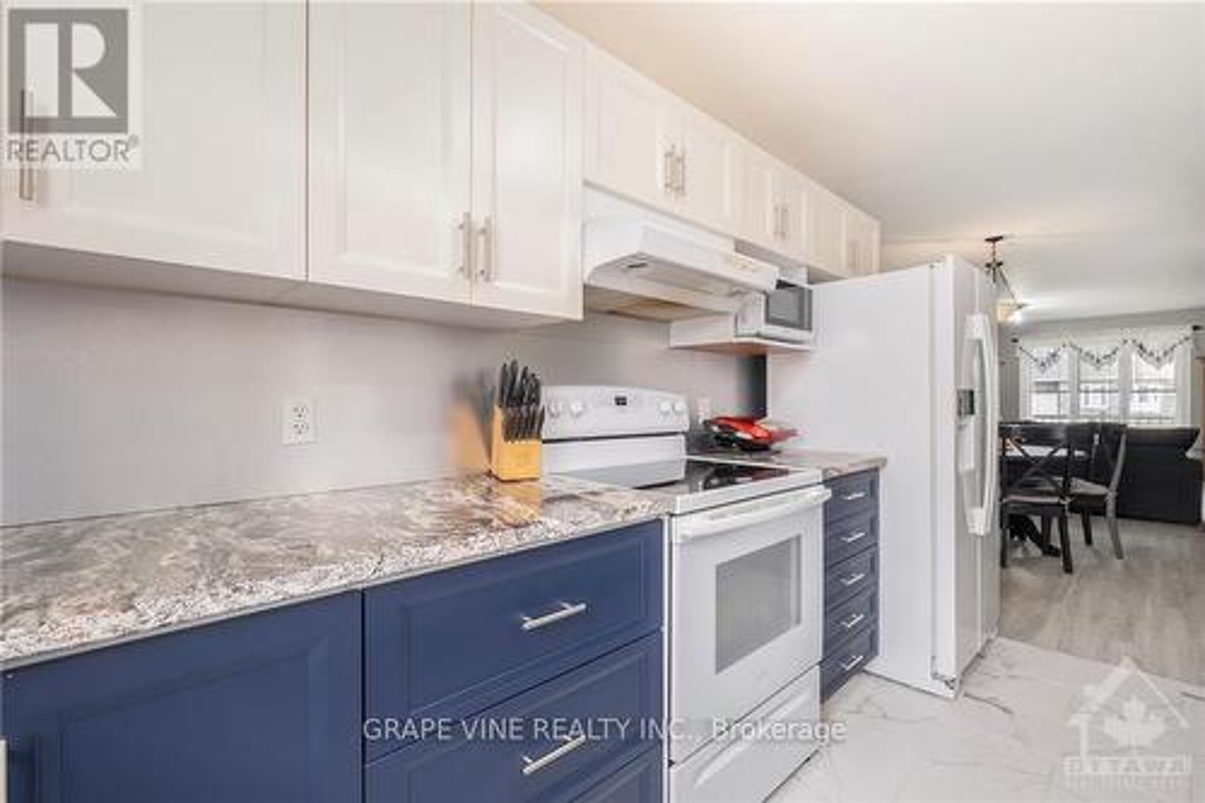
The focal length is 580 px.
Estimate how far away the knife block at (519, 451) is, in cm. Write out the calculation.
Opposite edges: (501, 408), (501, 481)
Real span: about 20.8 cm
Apparent span = 481 - 408 = 73 px
Depth = focal length * real span / apparent span = 580 * 20.8 / 73 = 165.3 cm
